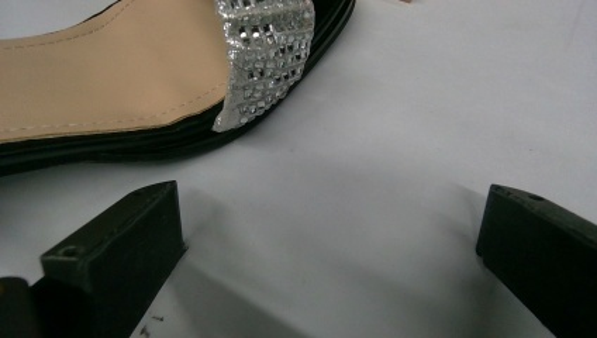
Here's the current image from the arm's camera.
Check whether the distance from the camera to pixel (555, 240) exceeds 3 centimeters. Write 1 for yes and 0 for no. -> 1
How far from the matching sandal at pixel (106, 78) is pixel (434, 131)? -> About 12 centimeters
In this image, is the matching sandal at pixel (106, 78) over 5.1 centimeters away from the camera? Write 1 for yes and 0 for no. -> 1
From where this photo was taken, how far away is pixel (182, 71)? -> About 11 centimeters
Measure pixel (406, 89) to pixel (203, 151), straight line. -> About 8 centimeters
